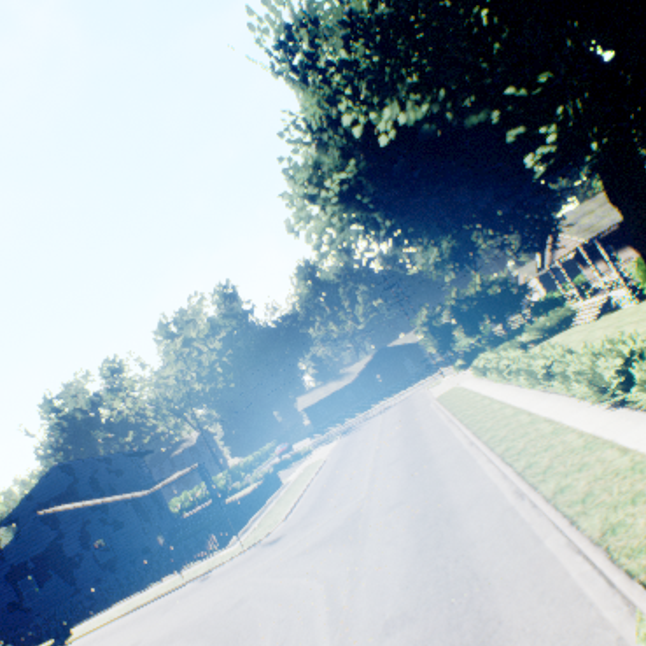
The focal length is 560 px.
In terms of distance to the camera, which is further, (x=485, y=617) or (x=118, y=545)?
(x=118, y=545)

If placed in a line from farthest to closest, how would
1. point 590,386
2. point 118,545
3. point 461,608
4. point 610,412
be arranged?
point 118,545 > point 590,386 > point 610,412 > point 461,608

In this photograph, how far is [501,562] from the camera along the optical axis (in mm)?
9705

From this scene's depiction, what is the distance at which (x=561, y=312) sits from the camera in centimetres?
4216

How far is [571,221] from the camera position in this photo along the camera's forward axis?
38.1 metres

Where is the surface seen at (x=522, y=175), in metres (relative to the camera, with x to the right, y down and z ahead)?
(5.68, -4.13, 18.22)

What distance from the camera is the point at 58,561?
31.5 m

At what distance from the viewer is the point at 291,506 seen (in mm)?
27207

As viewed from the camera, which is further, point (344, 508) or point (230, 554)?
point (230, 554)

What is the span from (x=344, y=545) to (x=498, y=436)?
6.53m

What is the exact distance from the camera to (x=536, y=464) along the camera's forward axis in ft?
45.5

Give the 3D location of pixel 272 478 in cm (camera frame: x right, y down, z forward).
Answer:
(-373, 1129, 3881)

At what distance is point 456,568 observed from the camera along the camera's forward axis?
10382mm

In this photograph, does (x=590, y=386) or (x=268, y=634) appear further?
(x=590, y=386)

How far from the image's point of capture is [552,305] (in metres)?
54.9

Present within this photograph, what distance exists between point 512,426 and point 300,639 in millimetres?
11462

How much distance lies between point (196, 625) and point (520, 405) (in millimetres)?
14331

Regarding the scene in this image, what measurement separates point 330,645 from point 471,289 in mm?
49386

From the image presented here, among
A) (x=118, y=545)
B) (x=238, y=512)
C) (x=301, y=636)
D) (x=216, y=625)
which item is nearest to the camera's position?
(x=301, y=636)

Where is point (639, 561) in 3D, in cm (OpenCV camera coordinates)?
(403, 313, 756)

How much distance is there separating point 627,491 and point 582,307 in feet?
116

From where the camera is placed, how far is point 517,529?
10.8 m

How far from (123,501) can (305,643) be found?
26.6m
